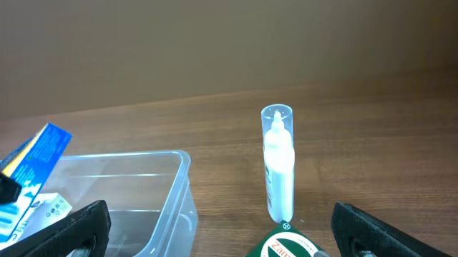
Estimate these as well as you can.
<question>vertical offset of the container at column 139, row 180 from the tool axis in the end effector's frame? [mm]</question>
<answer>You'd move 116 mm down.</answer>
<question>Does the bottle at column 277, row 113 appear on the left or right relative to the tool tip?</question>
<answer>Right, as far as I can tell.</answer>
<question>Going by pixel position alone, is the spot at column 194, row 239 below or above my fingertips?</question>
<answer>The spot at column 194, row 239 appears below the fingertips in the shot.</answer>
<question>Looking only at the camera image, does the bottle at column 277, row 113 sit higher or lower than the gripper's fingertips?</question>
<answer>In the camera image, the bottle at column 277, row 113 appears higher than the gripper's fingertips.</answer>
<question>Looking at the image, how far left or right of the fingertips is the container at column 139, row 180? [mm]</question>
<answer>Around 114 mm to the left.</answer>
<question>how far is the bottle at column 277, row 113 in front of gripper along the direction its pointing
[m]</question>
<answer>Still 0.126 m.</answer>
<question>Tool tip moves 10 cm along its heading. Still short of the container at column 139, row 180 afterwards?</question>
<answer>Yes</answer>
